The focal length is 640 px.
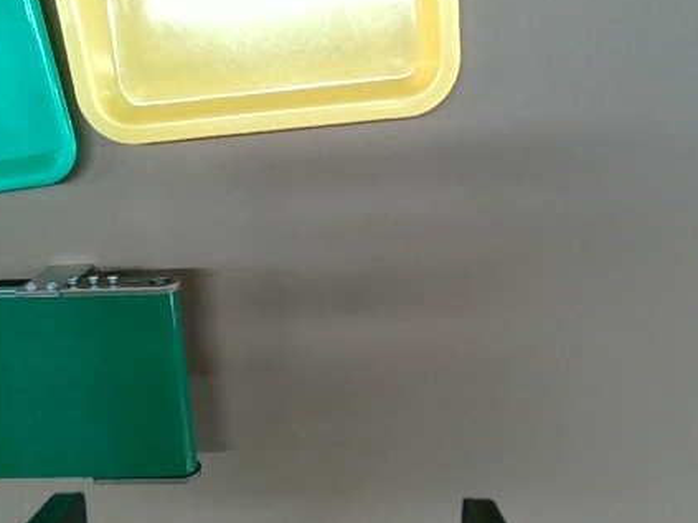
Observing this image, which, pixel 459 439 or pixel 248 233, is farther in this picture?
pixel 459 439

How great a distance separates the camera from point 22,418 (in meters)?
0.464

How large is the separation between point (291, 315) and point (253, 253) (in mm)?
60

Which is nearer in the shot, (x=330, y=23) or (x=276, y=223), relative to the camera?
(x=330, y=23)

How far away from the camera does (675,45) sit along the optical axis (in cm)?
46.3

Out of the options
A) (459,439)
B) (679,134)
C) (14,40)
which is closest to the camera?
(14,40)

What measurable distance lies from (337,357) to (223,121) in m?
0.211

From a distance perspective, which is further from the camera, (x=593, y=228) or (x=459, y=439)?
(x=459, y=439)

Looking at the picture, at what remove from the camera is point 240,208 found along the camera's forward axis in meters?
0.493

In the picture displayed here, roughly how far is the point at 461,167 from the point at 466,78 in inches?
2.53

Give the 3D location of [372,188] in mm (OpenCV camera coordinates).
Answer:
(17, -55, 490)

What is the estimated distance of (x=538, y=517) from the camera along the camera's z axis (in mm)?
579

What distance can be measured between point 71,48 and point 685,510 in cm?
63.4

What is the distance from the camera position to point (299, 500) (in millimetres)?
572

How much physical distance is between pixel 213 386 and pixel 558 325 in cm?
29.1

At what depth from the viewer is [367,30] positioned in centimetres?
45.5

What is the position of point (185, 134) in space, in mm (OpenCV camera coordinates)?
(-116, -90, 452)

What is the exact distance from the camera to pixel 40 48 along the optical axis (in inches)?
17.04

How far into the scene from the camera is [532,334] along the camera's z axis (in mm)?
526

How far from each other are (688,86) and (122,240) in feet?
1.439

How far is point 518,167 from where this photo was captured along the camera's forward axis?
19.17 inches

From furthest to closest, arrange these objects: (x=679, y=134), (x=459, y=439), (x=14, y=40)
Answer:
1. (x=459, y=439)
2. (x=679, y=134)
3. (x=14, y=40)

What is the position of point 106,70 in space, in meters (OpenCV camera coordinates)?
(-0.172, -0.136, 0.449)
